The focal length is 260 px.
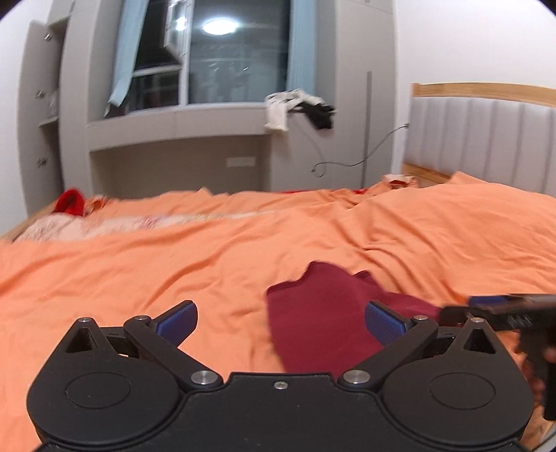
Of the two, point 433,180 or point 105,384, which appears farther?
point 433,180

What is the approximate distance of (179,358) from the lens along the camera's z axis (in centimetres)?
6.8

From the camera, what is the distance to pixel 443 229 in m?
0.524

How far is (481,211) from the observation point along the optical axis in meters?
0.491

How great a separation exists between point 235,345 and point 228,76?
2.644 meters

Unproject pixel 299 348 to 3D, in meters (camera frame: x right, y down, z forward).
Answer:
(0.019, 0.129, 0.288)

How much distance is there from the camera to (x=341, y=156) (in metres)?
1.893

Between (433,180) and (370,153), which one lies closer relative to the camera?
(433,180)

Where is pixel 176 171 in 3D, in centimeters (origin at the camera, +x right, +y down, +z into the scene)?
(-95.9, -60.3, 213.8)

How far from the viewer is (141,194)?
83.62 inches

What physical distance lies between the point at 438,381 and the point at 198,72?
2799mm

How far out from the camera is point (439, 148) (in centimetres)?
117.5

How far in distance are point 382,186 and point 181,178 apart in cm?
169.7

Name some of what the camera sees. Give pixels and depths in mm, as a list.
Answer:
- orange bedcover (174, 264): 475 mm
- dark red garment (313, 320): 321 mm

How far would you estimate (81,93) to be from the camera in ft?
4.012

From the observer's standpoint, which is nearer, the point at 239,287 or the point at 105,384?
the point at 105,384

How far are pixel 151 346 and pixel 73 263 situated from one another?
1.802 ft

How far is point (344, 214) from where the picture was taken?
666mm
